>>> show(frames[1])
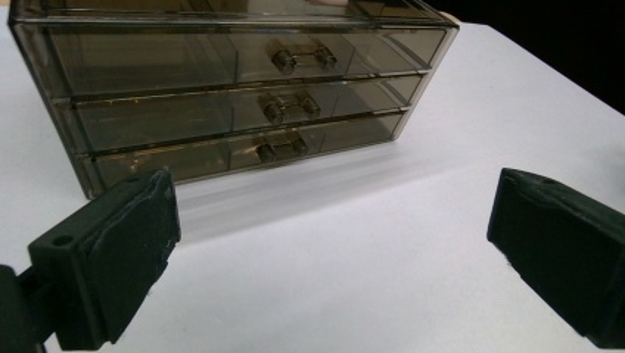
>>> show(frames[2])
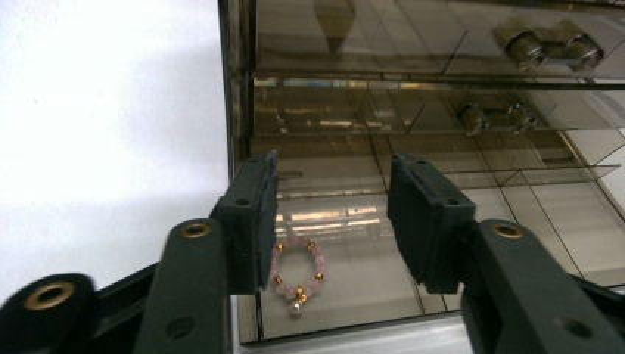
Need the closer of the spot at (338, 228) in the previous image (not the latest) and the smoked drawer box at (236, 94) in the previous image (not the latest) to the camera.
That's the smoked drawer box at (236, 94) in the previous image (not the latest).
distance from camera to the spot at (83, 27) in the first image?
119 mm, roughly.
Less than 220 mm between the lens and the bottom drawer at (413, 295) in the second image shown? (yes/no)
Yes.
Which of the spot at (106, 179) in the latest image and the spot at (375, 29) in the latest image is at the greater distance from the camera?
The spot at (106, 179) in the latest image is further.
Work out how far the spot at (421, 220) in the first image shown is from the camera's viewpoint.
Looks like 224 mm.
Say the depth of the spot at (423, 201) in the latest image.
About 81 mm.
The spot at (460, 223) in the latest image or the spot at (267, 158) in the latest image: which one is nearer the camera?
The spot at (460, 223) in the latest image is closer.
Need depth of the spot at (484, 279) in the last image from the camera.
Approximately 68 mm.
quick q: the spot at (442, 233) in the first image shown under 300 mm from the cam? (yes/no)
Yes.
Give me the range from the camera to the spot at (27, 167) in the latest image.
The spot at (27, 167) in the latest image sits about 151 mm away.
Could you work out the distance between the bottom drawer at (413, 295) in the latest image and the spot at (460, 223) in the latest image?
My estimate is 82 mm.
